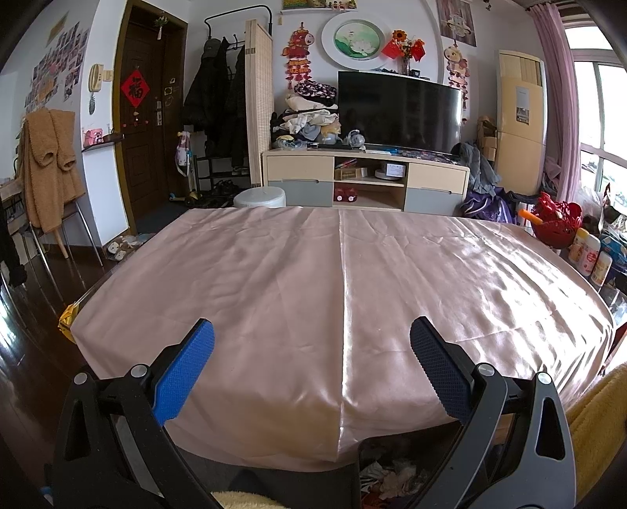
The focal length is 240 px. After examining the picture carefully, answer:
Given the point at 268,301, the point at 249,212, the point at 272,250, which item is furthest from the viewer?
the point at 249,212

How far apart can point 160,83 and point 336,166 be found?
1.96m

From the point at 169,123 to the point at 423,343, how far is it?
2563mm

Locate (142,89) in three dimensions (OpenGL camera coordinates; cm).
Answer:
(-152.1, 144.4, -134.2)

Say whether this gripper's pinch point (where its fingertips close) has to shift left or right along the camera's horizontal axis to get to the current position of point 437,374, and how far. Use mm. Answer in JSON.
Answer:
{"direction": "right", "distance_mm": 45}

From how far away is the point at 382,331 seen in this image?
25.5cm

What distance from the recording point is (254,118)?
134.5 centimetres

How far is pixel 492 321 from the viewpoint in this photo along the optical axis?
251 mm

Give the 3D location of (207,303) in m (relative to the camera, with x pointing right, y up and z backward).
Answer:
(-0.140, -0.067, -0.292)

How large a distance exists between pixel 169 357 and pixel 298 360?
6.72 inches

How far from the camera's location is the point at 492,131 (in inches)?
54.80

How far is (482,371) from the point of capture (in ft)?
0.18

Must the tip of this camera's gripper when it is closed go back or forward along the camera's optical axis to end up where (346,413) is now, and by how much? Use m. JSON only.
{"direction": "forward", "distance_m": 0.050}

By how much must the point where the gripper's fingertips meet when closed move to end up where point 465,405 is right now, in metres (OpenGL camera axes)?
(0.045, -0.010, 0.081)

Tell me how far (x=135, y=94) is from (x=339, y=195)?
199.2cm

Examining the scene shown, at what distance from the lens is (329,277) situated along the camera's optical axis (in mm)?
352

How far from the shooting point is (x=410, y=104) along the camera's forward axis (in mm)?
1575

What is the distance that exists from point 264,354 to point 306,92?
6.142ft

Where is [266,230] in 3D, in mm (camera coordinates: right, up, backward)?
(-101, 47, -504)

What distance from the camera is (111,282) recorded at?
310 millimetres

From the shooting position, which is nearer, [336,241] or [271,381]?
[271,381]

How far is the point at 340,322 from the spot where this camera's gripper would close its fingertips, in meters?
0.15

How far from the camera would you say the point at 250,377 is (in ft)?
0.66

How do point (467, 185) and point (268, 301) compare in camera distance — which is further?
point (467, 185)

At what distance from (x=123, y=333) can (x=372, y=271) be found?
36.8cm

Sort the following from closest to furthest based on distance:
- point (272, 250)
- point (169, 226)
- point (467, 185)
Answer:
point (272, 250)
point (169, 226)
point (467, 185)
